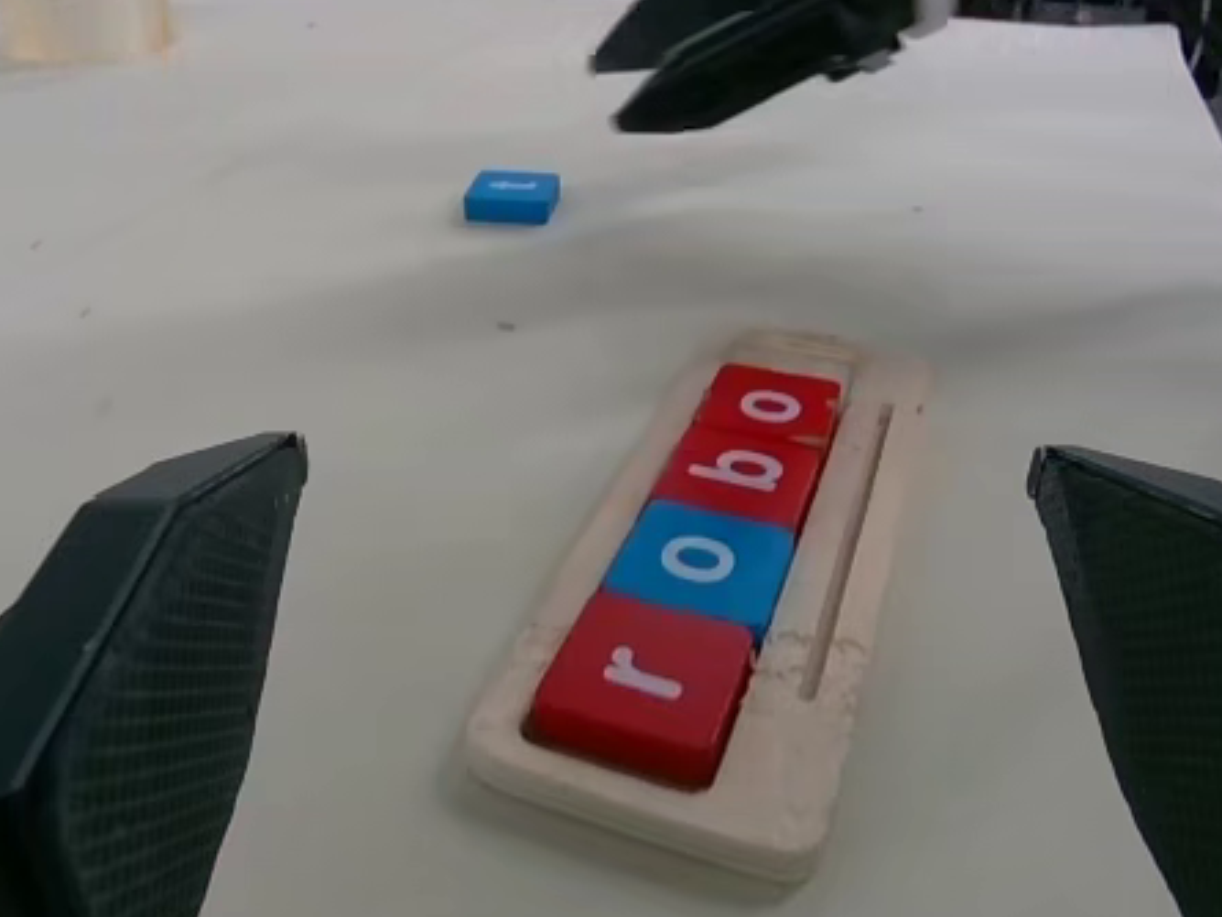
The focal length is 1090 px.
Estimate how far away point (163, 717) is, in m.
0.070
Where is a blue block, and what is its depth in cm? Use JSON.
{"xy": [690, 558], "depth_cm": 19.9}
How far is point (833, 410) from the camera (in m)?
0.250
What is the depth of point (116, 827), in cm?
6.4
